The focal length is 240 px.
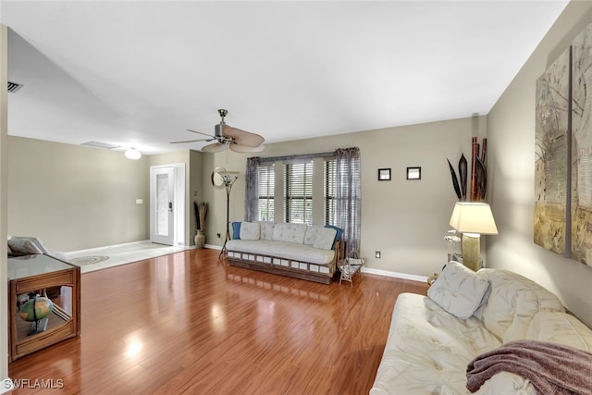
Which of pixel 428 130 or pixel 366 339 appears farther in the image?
pixel 428 130

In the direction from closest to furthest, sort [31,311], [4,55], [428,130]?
1. [4,55]
2. [31,311]
3. [428,130]

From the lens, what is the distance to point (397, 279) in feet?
12.8

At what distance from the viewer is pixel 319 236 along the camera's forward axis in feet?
13.4

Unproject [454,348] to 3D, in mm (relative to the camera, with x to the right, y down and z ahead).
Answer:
(988, 939, 1475)

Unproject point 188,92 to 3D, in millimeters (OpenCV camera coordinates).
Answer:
(-1232, -1195, 2707)

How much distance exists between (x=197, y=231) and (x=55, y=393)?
4.63 m

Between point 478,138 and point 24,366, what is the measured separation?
5520 mm

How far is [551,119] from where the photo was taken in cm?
152

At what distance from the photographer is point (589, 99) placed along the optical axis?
3.85 ft

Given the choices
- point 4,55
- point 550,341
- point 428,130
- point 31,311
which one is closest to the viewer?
point 550,341

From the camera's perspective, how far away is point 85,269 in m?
4.22

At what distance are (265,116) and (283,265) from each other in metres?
2.44

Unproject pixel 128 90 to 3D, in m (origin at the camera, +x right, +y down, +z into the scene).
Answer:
(-1.88, -1.20, 2.65)

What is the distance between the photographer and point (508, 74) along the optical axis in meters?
2.28

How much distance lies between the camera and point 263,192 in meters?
5.35

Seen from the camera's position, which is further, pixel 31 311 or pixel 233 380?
pixel 31 311

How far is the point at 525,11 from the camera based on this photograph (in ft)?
5.00

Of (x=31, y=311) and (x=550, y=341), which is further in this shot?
(x=31, y=311)

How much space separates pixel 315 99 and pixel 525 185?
87.0 inches

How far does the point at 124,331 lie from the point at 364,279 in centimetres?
323

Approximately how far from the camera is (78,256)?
200 inches

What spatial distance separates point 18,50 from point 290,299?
358 cm
